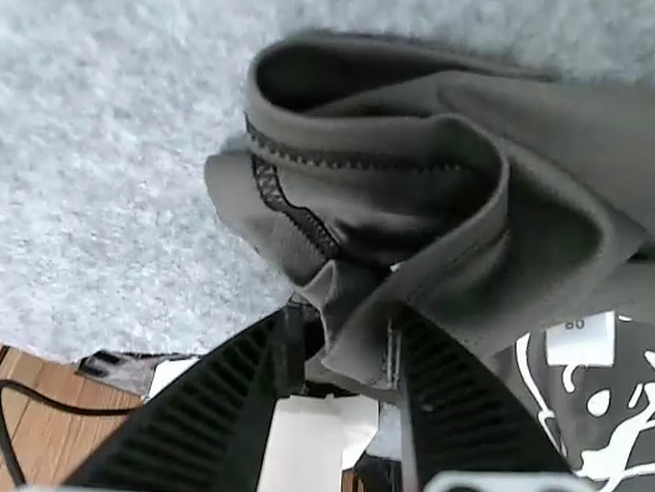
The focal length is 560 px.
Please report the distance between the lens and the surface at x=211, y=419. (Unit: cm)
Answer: 9.5
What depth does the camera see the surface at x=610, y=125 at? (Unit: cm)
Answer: 12.1
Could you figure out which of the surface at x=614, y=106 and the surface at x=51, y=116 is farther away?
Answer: surface at x=51, y=116
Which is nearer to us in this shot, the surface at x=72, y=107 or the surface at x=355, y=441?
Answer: surface at x=72, y=107
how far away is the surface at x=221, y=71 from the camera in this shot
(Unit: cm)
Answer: 12.9
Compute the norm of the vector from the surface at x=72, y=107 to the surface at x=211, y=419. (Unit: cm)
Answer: 8.8
